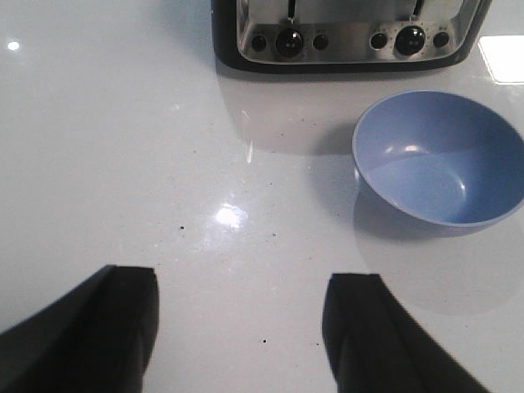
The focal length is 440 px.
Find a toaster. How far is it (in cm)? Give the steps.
Position in the image: (260, 35)
Edges: (213, 36), (476, 36)
Apparent span = 476 - 213 = 263 px
Physical span ≈ 25.5 cm
Depth = focal length * physical span / apparent span = 440 * 25.5 / 263 = 42.7 cm
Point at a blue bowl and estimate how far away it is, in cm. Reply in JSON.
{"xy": [440, 159], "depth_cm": 40.4}
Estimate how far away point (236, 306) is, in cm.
34.3
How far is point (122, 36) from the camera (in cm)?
52.7
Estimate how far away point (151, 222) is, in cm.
38.6
